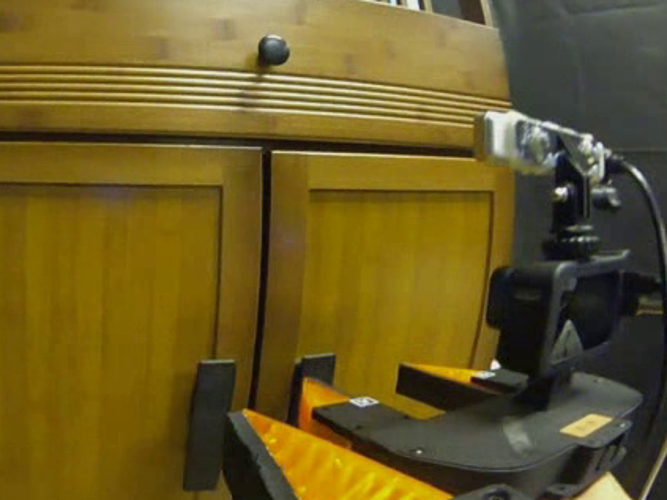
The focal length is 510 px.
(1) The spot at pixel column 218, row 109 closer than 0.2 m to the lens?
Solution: Nope
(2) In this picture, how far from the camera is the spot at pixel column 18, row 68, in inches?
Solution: Approximately 11.6 in
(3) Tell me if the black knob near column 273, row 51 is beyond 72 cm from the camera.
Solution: Nope
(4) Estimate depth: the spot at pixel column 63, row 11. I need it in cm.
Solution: Approximately 30.7 cm
